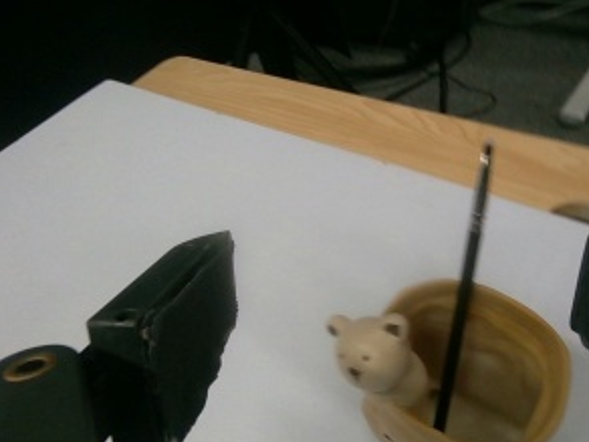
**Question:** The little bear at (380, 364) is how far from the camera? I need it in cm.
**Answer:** 14.7 centimetres.

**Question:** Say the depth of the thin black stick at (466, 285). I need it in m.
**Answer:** The camera is 0.186 metres from the thin black stick at (466, 285).

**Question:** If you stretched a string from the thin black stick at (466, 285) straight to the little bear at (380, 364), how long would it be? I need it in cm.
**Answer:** Roughly 5.9 centimetres.

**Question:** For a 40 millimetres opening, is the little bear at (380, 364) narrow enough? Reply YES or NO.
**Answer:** YES

